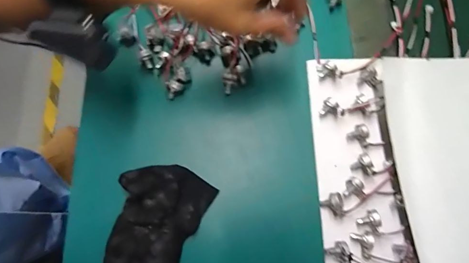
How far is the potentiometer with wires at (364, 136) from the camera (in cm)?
33.2
